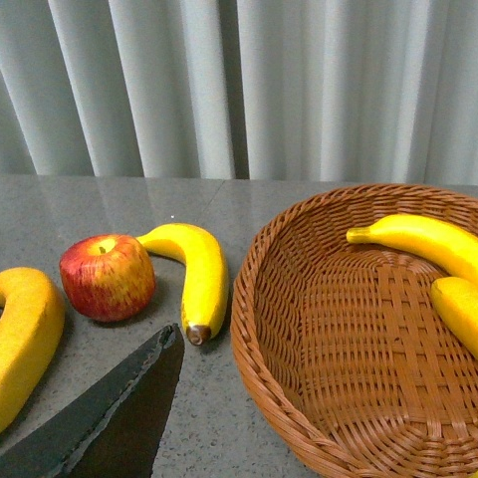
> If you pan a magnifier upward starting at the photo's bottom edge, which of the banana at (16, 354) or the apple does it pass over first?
the banana
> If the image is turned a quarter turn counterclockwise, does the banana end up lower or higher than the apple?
lower
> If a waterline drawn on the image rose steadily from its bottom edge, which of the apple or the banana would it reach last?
the apple
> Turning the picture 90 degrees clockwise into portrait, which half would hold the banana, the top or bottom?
top
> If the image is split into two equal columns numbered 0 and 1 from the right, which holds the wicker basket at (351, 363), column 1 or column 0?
column 0
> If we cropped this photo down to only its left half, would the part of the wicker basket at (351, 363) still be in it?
no
